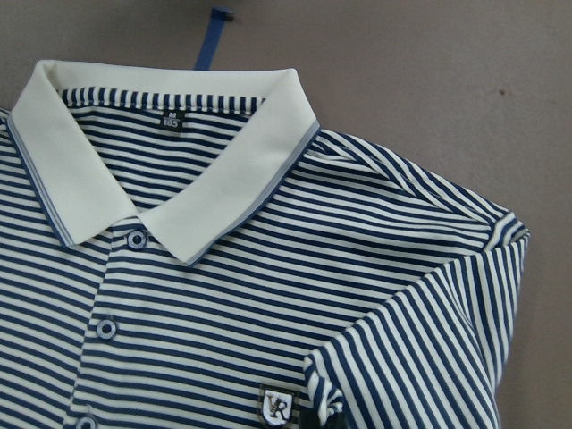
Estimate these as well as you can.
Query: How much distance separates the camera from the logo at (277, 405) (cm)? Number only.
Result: 20.8
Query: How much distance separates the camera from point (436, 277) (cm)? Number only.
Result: 21.0
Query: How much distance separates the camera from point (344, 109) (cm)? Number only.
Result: 25.7
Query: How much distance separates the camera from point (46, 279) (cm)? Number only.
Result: 23.5
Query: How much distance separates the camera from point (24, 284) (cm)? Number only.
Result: 23.4
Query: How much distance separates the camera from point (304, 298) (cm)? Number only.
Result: 22.6
